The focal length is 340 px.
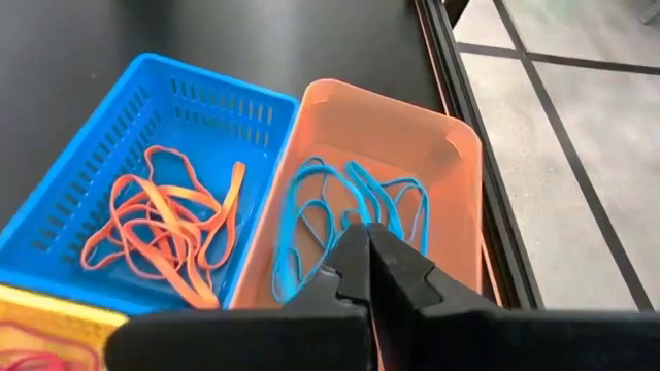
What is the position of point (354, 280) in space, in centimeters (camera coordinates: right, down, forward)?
(0.5, 2.0, 6.8)

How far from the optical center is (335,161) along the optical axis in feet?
0.912

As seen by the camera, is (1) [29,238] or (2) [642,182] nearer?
(1) [29,238]

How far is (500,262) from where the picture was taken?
0.859 ft

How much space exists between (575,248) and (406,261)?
5.153 ft

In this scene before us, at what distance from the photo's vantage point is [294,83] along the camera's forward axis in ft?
1.028

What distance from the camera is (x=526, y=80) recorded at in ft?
5.760

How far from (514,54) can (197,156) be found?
6.811ft

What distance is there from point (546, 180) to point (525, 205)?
0.196 metres

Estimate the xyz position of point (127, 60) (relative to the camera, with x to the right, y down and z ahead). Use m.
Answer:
(-0.175, -0.108, 0.289)

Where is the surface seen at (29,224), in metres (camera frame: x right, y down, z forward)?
(-0.150, 0.020, 0.166)

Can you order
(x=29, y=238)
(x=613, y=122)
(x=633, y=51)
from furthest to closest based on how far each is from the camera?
(x=633, y=51), (x=613, y=122), (x=29, y=238)

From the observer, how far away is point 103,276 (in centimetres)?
20.4

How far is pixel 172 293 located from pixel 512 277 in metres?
0.241

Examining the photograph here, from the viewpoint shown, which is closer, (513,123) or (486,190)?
(486,190)

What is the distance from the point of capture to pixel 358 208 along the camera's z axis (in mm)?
262

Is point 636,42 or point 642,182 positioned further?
point 636,42

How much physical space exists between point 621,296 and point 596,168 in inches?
23.48

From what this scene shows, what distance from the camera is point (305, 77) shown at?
1.050 ft

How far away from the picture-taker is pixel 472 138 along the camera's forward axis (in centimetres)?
23.5

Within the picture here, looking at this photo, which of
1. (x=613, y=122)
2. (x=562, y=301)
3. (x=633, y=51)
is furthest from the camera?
(x=633, y=51)

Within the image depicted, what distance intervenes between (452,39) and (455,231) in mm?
238

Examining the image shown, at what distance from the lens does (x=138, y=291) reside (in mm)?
204
